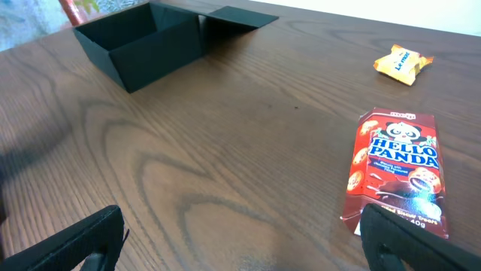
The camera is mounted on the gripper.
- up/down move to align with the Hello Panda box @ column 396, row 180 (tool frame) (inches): 2.0 down
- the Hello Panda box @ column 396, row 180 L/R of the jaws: right
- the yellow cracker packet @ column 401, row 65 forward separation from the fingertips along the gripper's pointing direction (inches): 12.1
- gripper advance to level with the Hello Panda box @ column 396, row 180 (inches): 4.0
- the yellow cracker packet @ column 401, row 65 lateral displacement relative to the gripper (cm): 24.6 right
